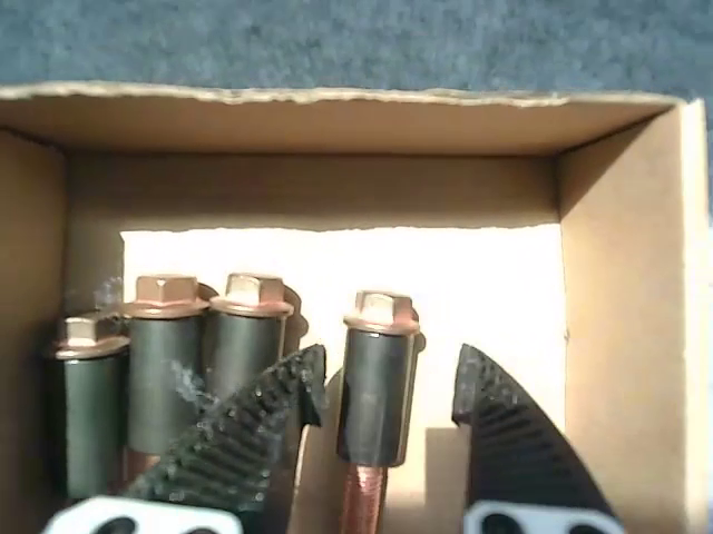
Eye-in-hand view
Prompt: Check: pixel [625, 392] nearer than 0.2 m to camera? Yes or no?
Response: yes

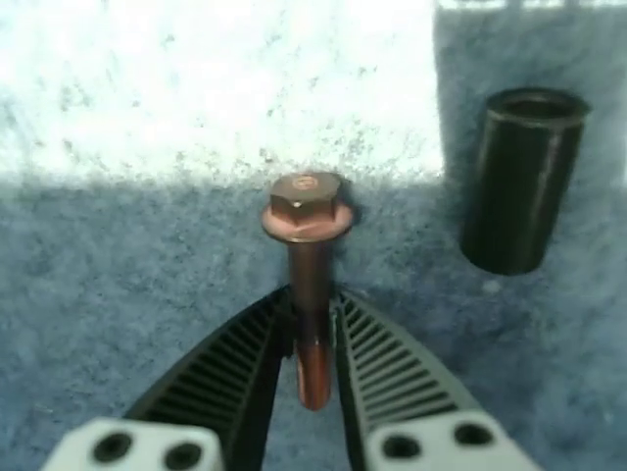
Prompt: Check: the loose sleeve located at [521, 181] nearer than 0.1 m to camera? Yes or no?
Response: yes

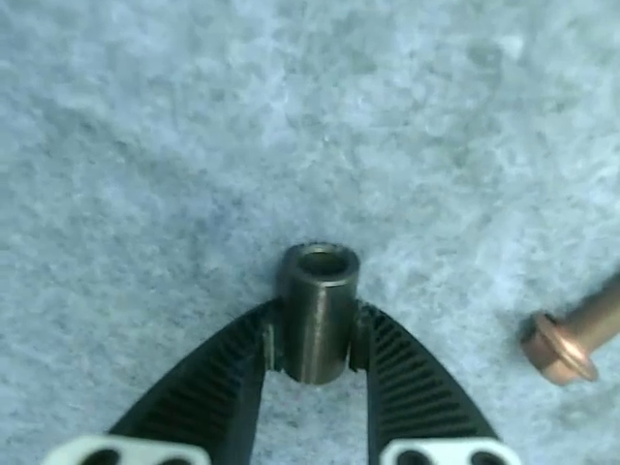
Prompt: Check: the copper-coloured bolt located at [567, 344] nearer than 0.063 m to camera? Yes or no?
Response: no

